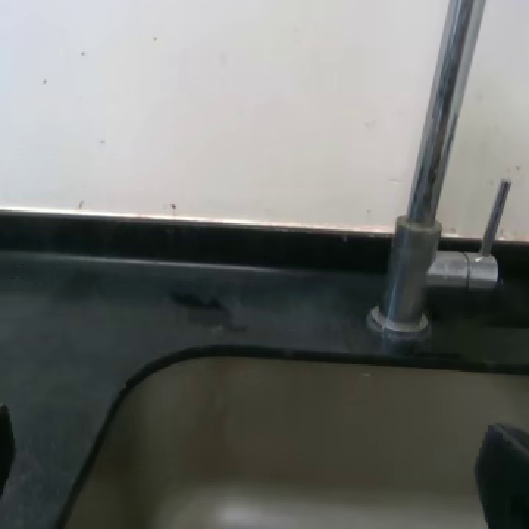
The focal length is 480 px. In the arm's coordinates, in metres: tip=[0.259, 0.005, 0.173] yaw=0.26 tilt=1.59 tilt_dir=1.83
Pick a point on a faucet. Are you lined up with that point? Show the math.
Faucet: at (420, 266)
Going straight down, the gripper lands: below the picture
Gap right in the picture ≈ 0.141 m
Gap up in the picture ≈ 0.285 m
Picture right, in the arm's axes = (cos(yaw), sin(yaw)) = (cos(0.26), sin(0.26)) = (0.966, 0.257)
Picture up, in the arm's axes = (-sin(yaw), cos(yaw)) = (-0.257, 0.966)
Move = gap right × picture right + gap up × picture up = 0.141 × (0.966, 0.257) + 0.285 × (-0.257, 0.966) = (0.063, 0.312) m
New position = tip + move = (0.259, 0.005) + (0.063, 0.312) = (0.322, 0.317) m
Length of the move = √(0.063² + 0.312²) = 0.318 m
Lined up (within 0.02 m)? 0.318 ≥ 0.02, so no
